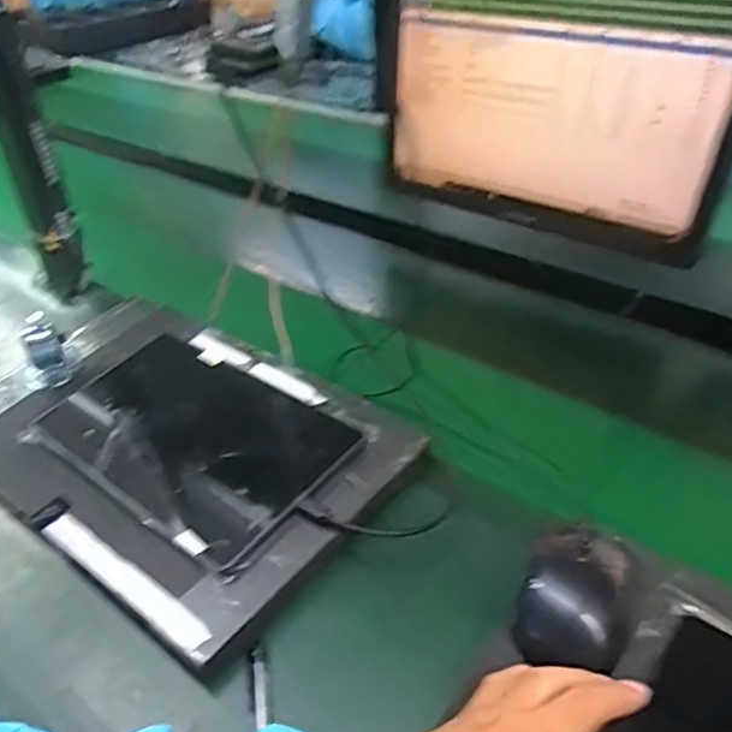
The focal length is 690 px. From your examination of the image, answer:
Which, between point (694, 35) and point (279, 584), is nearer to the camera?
point (279, 584)

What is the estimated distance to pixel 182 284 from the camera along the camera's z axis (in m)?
0.99

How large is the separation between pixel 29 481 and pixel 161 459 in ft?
0.36

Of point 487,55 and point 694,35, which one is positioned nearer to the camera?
point 694,35

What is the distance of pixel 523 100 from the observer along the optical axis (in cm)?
74.2

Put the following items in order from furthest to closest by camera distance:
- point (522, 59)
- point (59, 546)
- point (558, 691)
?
1. point (522, 59)
2. point (59, 546)
3. point (558, 691)

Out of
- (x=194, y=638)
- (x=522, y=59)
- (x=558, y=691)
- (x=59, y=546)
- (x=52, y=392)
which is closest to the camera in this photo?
(x=558, y=691)

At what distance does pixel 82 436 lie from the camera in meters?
0.56

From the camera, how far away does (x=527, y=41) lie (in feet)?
2.34

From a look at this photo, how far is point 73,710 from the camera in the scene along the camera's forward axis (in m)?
0.42

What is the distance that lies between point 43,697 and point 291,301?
0.40 meters

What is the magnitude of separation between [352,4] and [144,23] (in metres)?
0.55

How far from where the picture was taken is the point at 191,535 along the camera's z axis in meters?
0.48

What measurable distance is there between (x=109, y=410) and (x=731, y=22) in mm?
601

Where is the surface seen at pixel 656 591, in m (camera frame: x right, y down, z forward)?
(0.182, 0.145, 0.455)

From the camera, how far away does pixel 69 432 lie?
0.56m

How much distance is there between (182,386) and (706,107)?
20.12 inches

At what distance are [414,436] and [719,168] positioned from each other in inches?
14.63

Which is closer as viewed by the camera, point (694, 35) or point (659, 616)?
point (659, 616)

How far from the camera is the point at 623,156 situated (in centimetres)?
71.3

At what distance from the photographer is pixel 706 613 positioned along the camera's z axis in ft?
1.47

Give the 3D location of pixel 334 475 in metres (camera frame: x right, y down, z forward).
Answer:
(-0.025, 0.086, 0.534)

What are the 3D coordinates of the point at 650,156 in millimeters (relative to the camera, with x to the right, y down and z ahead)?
(258, -189, 700)
